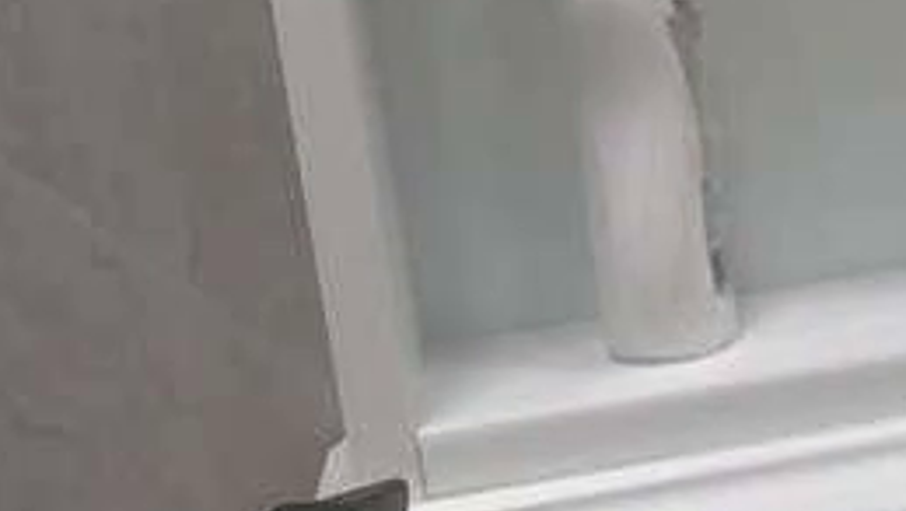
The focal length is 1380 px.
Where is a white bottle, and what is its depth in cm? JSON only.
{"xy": [641, 106], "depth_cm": 39.2}
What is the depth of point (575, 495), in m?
0.365
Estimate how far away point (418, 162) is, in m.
0.454
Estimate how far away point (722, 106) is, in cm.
47.0
